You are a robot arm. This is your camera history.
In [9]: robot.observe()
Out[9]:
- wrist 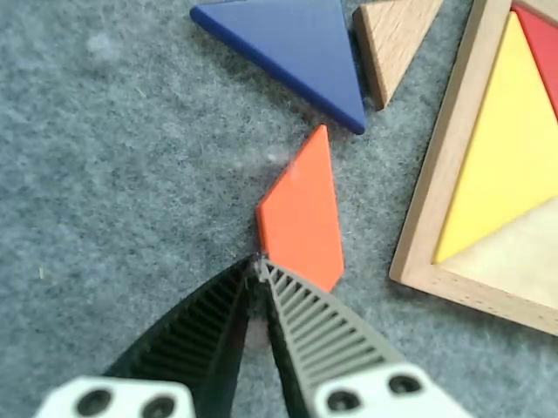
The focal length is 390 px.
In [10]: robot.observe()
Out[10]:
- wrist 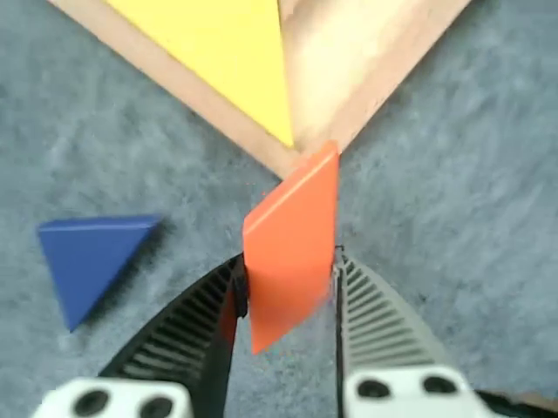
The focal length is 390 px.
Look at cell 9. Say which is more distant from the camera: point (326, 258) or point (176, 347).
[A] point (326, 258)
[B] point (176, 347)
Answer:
[A] point (326, 258)
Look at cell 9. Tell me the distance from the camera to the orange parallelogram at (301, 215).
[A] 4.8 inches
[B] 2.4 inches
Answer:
[A] 4.8 inches
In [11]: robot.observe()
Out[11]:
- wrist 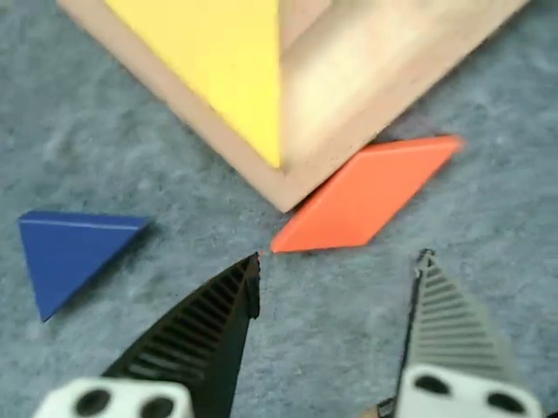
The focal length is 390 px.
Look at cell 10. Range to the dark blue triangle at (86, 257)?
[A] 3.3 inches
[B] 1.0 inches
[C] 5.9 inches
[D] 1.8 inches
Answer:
[C] 5.9 inches
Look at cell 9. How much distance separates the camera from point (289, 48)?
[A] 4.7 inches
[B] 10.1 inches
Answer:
[A] 4.7 inches
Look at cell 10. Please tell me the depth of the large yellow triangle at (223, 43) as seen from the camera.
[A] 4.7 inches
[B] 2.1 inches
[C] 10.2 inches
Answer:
[A] 4.7 inches
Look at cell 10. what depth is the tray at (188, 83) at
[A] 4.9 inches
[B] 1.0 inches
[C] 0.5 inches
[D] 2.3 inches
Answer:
[A] 4.9 inches
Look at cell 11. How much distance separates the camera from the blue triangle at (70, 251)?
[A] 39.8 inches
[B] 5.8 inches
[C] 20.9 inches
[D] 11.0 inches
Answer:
[B] 5.8 inches
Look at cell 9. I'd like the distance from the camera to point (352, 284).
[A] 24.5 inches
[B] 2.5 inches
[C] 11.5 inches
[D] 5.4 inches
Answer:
[D] 5.4 inches
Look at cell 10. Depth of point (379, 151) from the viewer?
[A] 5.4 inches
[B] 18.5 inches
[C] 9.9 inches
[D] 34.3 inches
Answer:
[A] 5.4 inches
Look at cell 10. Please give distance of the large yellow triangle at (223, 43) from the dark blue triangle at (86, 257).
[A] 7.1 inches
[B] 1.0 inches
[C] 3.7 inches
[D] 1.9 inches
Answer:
[C] 3.7 inches
